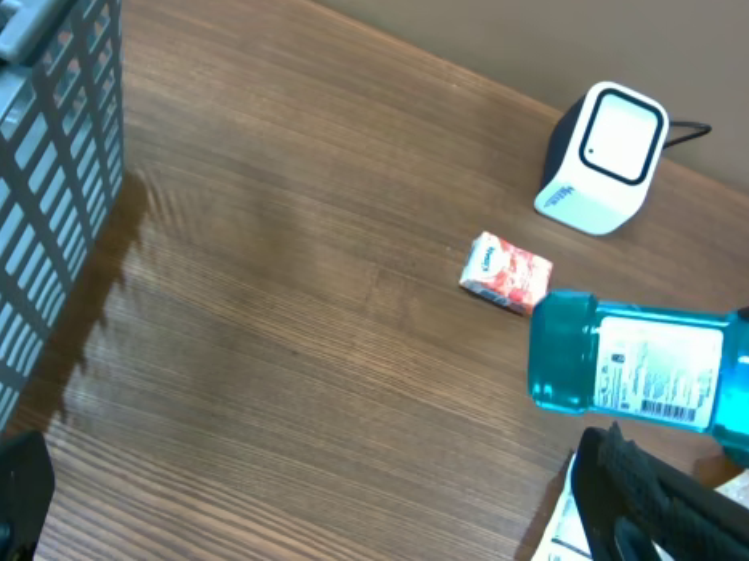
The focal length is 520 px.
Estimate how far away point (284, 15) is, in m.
0.569
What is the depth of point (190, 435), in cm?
39.9
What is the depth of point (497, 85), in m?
0.595
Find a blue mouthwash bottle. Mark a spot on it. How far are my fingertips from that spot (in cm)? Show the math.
Where the fingertips would meet: at (310, 457), depth ≈ 9.5 cm
Blue mouthwash bottle: at (716, 375), depth ≈ 26.8 cm
Ahead = object depth - fingertip depth = 26.8 - 9.5 = 17.3 cm
Right of the fingertips ≈ 21.0 cm
Down from the fingertips ≈ 2.0 cm
Total distance = √(ahead² + right² + down²) = √(17.3² + 21.0² + 2.0²) = 27.3 cm
